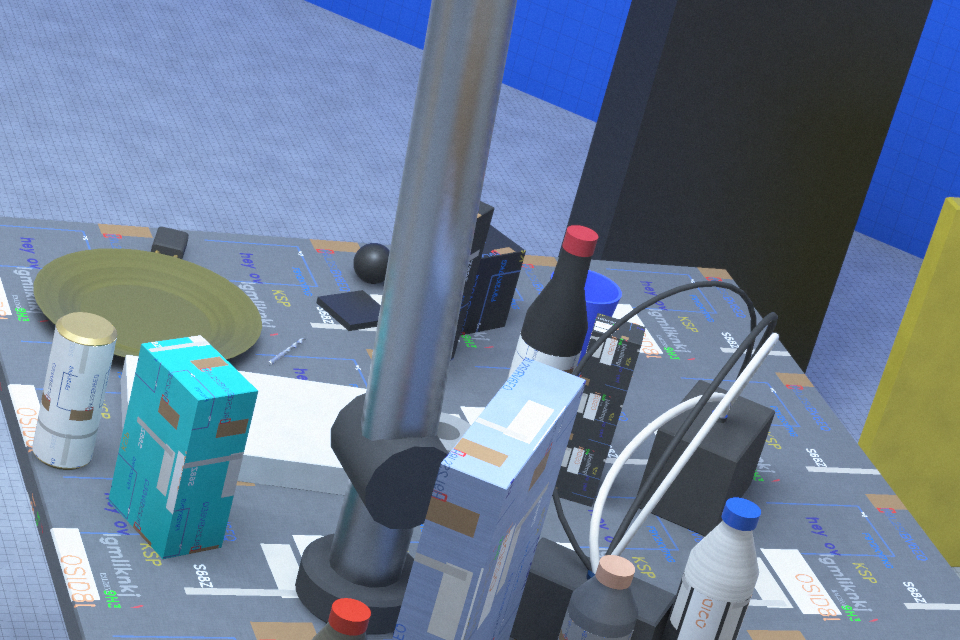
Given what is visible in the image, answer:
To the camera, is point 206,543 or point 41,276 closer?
point 206,543

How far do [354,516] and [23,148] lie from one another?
7.681 feet

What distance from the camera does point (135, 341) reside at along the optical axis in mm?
2569

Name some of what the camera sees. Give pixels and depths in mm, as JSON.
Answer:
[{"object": "plug", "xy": [170, 242], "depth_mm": 2733}, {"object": "tile", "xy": [351, 309], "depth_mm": 2726}]

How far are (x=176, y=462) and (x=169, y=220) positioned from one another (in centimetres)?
212.5

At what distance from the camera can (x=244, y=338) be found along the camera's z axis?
2601 mm

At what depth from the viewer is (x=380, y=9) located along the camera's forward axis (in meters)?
5.234

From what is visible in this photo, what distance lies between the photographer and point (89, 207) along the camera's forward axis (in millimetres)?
4292

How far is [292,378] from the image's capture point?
2528mm

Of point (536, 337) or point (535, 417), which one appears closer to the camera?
point (535, 417)

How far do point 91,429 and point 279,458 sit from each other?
172 mm

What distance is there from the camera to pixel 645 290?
116.12 inches

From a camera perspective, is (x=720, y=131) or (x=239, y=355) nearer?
(x=239, y=355)

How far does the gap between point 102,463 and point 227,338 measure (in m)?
0.270

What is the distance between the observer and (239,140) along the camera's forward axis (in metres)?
4.652

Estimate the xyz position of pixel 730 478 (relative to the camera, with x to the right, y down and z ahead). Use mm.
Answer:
(232, 147, 2481)

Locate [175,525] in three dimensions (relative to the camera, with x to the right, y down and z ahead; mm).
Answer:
(-255, 172, 2251)

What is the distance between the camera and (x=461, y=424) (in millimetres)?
2550
